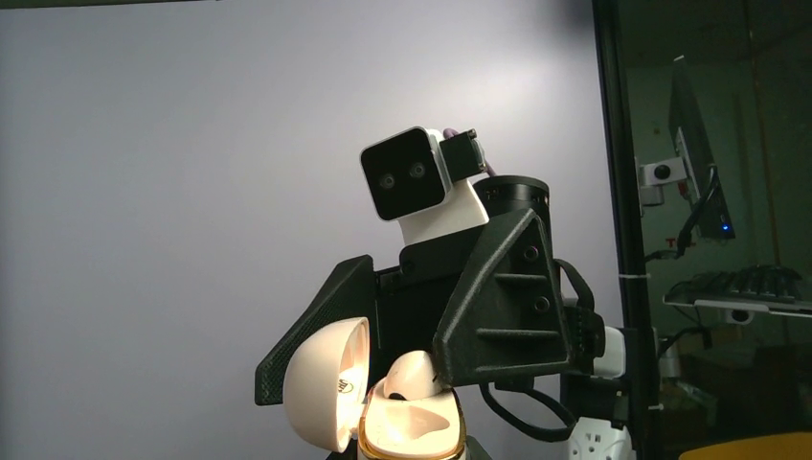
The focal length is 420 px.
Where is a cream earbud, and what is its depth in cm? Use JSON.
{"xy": [413, 382], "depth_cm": 10.8}
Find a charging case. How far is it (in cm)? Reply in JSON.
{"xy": [326, 356], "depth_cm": 10.3}
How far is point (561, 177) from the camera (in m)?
0.690
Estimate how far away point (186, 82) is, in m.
0.677
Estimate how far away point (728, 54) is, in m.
1.513
